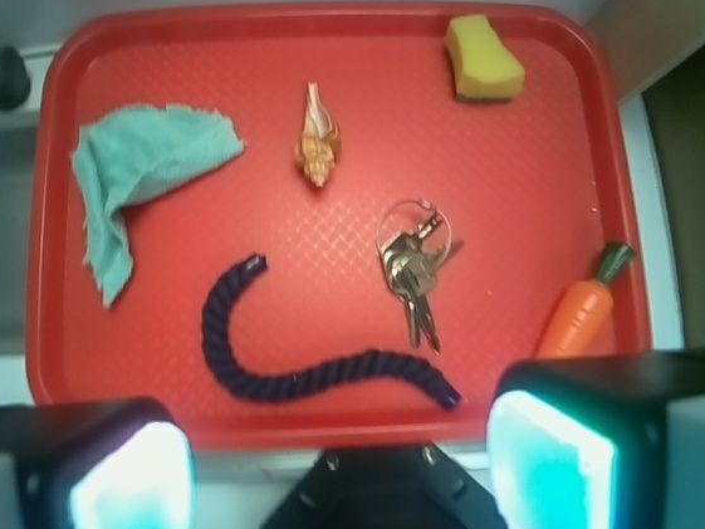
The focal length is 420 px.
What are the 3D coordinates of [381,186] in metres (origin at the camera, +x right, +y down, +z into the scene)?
(0.020, -0.053, 0.286)

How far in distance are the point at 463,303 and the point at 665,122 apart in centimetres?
20.7

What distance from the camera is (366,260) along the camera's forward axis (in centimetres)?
27.7

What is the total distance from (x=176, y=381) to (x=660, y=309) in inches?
13.26

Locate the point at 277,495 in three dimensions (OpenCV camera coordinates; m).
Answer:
(-0.047, 0.146, 0.252)

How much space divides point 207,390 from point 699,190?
14.04 inches

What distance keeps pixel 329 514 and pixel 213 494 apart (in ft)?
0.251

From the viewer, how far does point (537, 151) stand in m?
0.299

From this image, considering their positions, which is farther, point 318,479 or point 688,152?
point 688,152

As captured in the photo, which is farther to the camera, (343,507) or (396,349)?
(396,349)

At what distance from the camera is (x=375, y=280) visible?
27.5cm

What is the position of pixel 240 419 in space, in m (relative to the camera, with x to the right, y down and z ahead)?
(-0.070, 0.097, 0.255)

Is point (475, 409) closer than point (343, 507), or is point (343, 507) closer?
point (343, 507)

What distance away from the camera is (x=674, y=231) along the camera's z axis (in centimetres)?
29.4

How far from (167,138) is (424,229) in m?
0.185

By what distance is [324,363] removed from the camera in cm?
25.9

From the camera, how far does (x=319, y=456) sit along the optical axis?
0.248m

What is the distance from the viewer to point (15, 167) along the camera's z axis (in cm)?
27.9

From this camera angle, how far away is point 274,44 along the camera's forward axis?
30.0 cm

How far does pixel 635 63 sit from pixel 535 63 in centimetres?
6.8

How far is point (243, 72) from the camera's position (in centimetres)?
29.5
